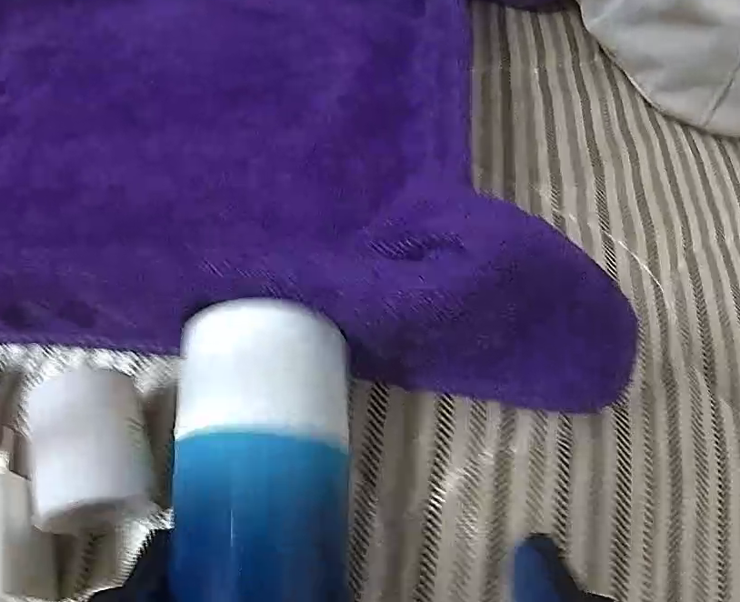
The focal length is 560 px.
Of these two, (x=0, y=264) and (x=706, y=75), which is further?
(x=706, y=75)

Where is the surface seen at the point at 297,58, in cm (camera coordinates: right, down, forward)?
(-2.7, -9.5, 20.1)

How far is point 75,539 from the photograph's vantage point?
11.4 cm

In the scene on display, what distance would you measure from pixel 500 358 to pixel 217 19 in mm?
196

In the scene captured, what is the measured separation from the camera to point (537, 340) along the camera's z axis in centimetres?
11.9

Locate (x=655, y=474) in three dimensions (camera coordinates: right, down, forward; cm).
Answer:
(7.4, 4.1, 12.5)

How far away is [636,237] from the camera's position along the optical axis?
0.543 ft

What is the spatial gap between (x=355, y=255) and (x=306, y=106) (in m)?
0.10

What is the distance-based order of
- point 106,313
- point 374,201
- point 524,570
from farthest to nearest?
point 374,201 → point 106,313 → point 524,570

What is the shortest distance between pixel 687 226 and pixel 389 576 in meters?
0.15

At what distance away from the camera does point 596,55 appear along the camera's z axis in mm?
224

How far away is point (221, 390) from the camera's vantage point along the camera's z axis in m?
0.10

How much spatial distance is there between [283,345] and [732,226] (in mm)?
167

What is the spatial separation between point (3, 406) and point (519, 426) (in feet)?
0.46

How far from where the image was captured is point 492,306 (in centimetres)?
11.1

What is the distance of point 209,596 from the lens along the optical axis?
0.08 meters

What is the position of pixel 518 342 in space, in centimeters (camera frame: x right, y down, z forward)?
(3.2, 0.8, 11.9)

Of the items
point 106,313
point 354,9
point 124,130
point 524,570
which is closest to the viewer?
point 524,570

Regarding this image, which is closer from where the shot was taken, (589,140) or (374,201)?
(374,201)

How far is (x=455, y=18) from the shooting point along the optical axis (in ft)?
0.55

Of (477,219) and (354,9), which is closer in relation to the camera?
(477,219)

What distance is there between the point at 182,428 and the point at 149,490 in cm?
1.9

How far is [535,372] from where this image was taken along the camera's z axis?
0.12 m
